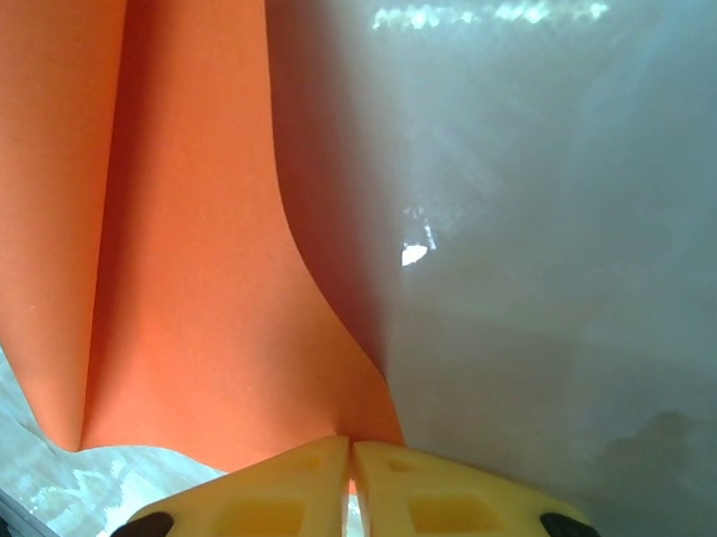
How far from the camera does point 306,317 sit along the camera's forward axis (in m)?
0.078

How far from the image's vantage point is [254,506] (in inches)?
2.75

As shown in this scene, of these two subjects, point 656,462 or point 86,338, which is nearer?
point 656,462

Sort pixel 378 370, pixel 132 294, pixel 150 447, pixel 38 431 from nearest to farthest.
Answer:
pixel 378 370 < pixel 132 294 < pixel 150 447 < pixel 38 431

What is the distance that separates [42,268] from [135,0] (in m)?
0.046

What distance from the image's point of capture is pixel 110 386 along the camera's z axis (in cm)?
12.7

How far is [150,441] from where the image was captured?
0.130 metres

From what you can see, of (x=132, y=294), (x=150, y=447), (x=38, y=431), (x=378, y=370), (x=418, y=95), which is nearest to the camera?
(x=418, y=95)

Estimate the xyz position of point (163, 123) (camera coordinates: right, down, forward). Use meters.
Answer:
(-0.029, -0.022, 0.076)

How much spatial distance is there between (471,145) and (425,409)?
39mm

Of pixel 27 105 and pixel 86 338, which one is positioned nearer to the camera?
pixel 27 105

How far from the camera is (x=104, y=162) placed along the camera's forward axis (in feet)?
0.262

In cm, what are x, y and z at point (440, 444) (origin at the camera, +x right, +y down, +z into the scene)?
(1.2, 2.6, 7.6)

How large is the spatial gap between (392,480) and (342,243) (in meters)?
0.034

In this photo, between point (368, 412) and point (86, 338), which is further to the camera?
point (86, 338)

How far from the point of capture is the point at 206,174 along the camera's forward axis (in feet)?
0.250

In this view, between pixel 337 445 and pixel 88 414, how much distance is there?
0.087m

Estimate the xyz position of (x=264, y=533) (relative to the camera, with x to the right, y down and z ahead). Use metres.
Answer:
(-0.013, 0.037, 0.071)

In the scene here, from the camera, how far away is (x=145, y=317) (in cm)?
10.5

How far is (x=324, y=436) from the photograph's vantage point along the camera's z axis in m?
0.088

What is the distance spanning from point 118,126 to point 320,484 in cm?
6.4

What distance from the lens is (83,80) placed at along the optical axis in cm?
6.7
